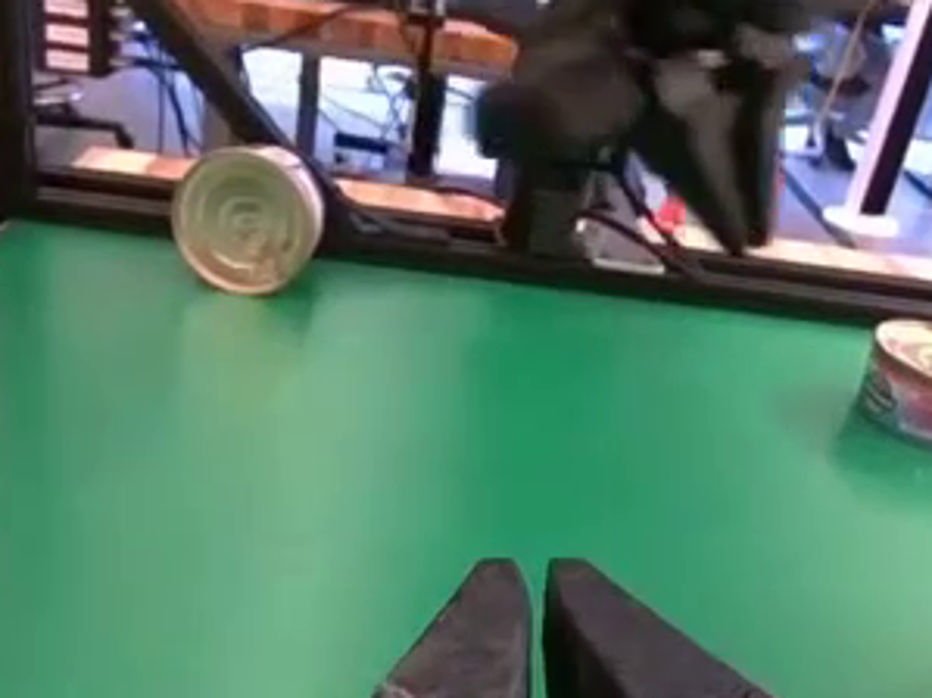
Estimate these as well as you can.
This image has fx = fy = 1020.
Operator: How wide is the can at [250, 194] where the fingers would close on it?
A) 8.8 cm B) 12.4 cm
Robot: A
